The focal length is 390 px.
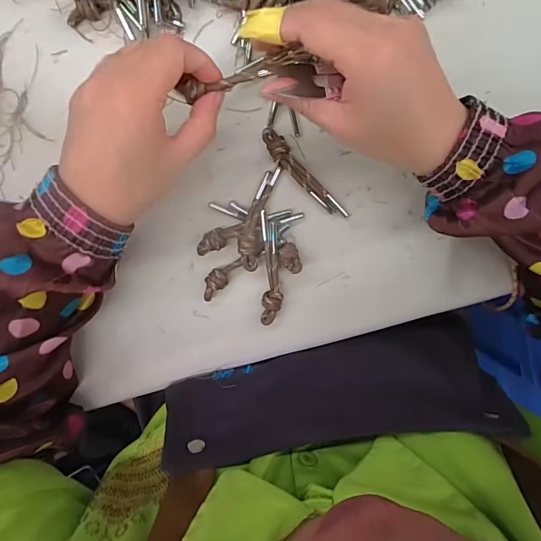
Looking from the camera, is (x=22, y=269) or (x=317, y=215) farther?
(x=317, y=215)

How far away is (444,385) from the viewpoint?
286mm

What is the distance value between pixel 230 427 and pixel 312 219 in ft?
0.56

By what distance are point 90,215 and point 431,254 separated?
0.25 metres

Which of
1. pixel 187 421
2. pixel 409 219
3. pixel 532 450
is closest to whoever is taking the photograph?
pixel 532 450

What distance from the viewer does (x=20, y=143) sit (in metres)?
0.32

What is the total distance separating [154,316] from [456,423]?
0.792ft

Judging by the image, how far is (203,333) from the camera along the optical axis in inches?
12.92

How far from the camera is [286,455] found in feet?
0.87

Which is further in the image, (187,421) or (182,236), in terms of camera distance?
(182,236)

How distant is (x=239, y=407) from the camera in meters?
0.29

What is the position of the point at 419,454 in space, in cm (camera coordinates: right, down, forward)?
(9.5, 11.7, 25.0)

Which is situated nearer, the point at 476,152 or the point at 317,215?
the point at 476,152

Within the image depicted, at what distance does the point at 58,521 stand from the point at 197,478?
3.53 inches

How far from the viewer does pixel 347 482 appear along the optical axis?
22.0cm

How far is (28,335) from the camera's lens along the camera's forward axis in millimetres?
256

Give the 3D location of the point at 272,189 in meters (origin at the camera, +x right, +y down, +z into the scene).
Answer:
(0.001, -0.064, 0.310)

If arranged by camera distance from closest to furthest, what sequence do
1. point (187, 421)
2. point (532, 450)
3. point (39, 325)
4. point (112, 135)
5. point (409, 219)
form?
point (112, 135) < point (532, 450) < point (39, 325) < point (187, 421) < point (409, 219)

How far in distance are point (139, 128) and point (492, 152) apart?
0.651 feet

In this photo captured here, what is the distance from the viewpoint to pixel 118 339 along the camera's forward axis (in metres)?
0.34

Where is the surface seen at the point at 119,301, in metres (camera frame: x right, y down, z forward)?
(-0.128, 0.026, 0.332)

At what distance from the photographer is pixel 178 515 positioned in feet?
0.76

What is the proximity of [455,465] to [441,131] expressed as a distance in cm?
19.8
